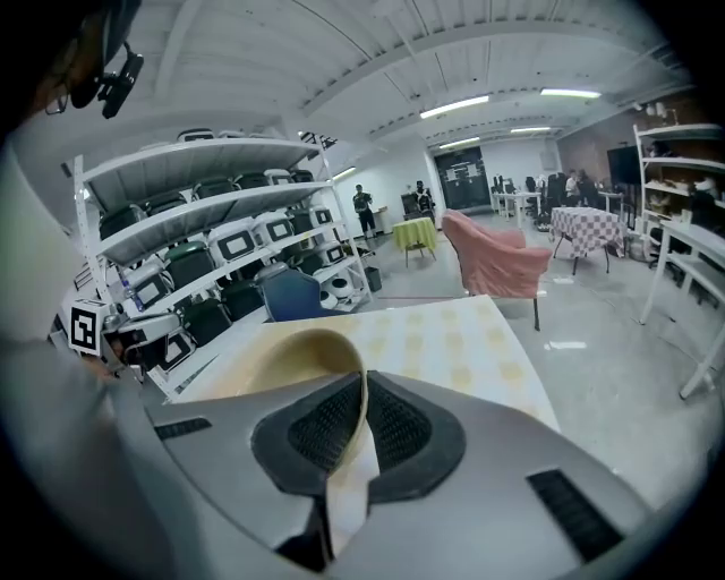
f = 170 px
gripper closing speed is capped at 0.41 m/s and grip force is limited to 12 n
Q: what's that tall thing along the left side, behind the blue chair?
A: it's a white shelving unit loaded with bins or cases.
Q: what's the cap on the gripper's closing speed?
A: 0.41 m/s
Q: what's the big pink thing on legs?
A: an armchair with a pink cover
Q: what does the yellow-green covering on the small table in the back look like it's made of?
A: it looks like it's made of fabric.
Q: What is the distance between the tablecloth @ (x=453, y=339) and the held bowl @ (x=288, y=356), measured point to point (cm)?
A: About 26.6cm
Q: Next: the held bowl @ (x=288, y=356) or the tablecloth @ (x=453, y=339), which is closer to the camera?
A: The held bowl
